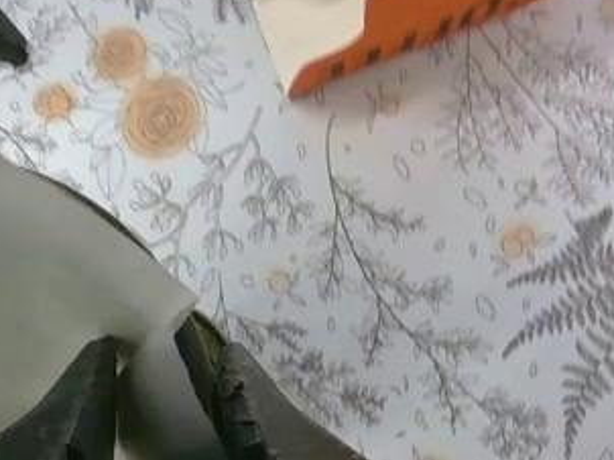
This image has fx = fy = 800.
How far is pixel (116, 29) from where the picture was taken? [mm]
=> 382 mm
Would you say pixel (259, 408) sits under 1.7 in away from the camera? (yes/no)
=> no
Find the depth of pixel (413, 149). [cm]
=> 34.9 cm
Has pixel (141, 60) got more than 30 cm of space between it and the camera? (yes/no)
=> yes
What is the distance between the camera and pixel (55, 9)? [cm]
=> 38.9 cm
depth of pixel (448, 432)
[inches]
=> 12.4 in
